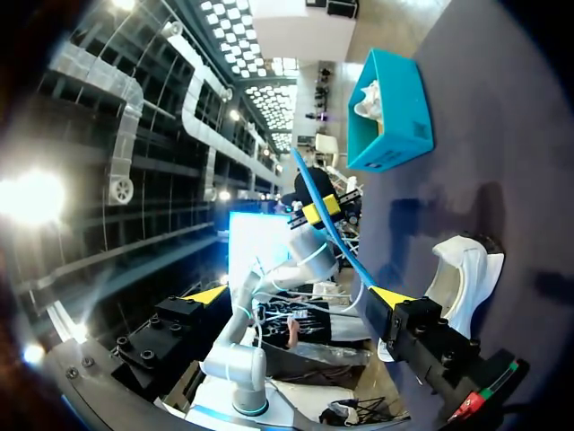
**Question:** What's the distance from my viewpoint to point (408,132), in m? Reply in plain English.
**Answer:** The camera is separated from point (408,132) by 0.338 m.

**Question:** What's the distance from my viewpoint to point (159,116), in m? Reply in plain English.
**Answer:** The camera is separated from point (159,116) by 3.175 m.

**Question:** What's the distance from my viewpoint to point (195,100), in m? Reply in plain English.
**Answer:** The camera is separated from point (195,100) by 4.093 m.

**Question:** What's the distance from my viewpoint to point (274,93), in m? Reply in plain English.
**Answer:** The camera is separated from point (274,93) by 6.397 m.

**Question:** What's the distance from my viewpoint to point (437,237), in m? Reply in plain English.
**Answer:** The camera is separated from point (437,237) by 0.339 m.

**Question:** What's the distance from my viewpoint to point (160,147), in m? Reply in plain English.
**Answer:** The camera is separated from point (160,147) by 3.632 m.

